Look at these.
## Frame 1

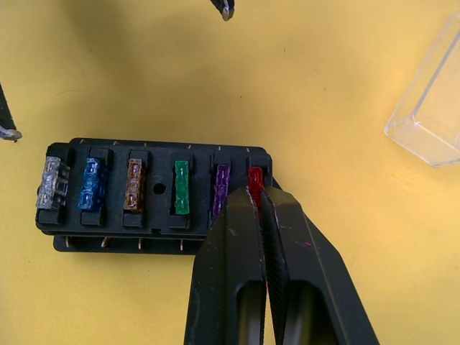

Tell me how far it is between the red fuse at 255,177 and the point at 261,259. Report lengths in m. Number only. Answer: 0.046
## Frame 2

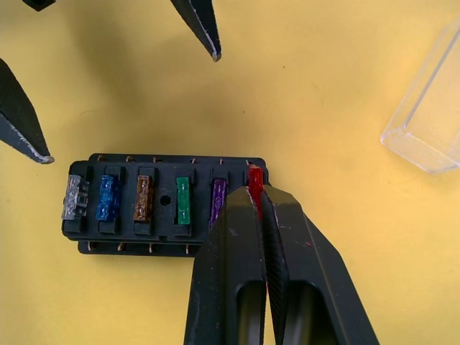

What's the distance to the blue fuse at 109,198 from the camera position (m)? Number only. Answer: 0.125
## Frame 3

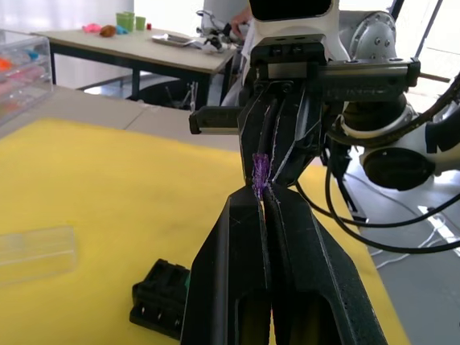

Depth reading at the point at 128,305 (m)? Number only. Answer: 0.260
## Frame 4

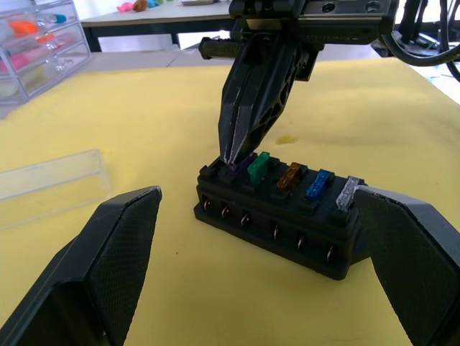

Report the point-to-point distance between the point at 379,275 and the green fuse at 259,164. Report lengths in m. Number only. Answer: 0.090
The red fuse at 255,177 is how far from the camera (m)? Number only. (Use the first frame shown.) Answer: 0.104
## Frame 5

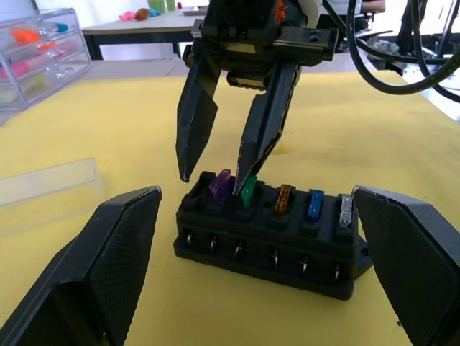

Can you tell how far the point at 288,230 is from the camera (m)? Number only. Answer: 0.142
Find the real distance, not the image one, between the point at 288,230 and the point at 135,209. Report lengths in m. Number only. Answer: 0.086
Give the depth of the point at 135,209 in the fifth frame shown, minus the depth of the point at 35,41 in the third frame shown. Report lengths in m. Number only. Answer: -0.530
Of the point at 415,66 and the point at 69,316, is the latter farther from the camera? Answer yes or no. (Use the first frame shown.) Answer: No
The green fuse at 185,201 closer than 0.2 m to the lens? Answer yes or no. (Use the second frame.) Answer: Yes
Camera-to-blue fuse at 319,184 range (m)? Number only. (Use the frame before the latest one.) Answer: 0.149
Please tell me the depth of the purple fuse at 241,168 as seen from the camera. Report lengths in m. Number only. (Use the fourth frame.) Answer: 0.169
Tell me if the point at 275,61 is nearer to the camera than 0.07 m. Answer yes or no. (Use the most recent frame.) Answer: No
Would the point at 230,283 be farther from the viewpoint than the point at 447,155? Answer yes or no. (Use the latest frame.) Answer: No
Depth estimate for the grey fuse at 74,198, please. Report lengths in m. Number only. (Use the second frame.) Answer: 0.124
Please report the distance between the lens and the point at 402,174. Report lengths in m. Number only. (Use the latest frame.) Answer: 0.215
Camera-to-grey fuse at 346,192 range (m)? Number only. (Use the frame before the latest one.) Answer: 0.142
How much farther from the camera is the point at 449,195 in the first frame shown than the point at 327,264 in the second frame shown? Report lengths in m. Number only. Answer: 0.084
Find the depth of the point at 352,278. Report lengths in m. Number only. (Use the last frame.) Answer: 0.137
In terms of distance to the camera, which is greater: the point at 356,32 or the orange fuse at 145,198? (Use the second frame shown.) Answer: point at 356,32
